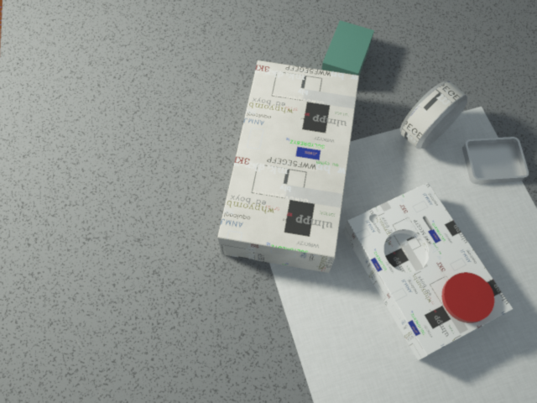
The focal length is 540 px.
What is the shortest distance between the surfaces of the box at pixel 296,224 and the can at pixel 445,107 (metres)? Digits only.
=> 0.061
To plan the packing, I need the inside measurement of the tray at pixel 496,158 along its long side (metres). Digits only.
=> 0.065
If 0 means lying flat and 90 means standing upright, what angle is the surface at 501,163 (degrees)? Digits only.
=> 0
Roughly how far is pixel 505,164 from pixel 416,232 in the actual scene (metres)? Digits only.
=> 0.174
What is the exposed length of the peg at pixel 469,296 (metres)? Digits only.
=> 0.009
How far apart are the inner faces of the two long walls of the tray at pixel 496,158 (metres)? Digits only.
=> 0.053
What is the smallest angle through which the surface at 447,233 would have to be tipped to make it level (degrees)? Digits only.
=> 0
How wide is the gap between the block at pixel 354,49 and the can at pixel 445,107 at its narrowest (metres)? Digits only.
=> 0.090
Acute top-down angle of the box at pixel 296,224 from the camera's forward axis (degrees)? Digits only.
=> 9
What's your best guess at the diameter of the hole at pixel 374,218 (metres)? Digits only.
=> 0.012
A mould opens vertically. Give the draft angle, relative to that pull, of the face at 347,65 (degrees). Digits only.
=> 89
